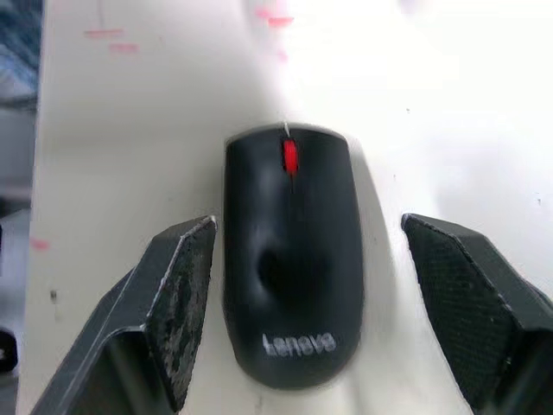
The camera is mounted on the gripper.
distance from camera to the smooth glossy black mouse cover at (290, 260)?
13 cm
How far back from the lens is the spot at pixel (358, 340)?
14 cm
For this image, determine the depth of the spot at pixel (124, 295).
6 cm
